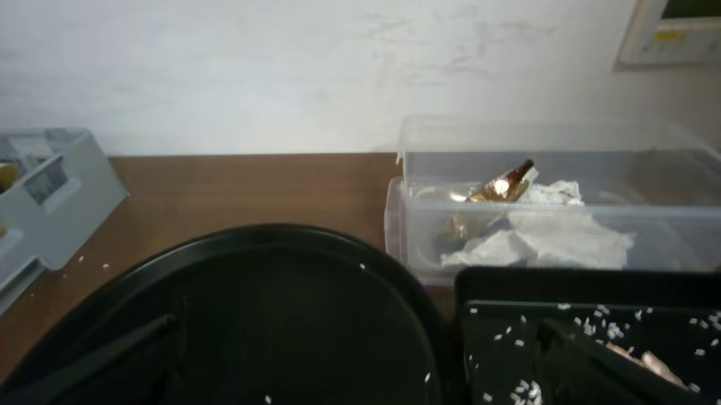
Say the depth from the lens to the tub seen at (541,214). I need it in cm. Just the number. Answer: 31.7
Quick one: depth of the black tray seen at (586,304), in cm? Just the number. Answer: 34.9
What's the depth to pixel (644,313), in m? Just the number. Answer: 0.341
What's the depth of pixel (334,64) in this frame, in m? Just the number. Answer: 0.524
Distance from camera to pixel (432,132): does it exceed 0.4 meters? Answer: yes
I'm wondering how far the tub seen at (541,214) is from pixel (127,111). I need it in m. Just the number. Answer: 0.611
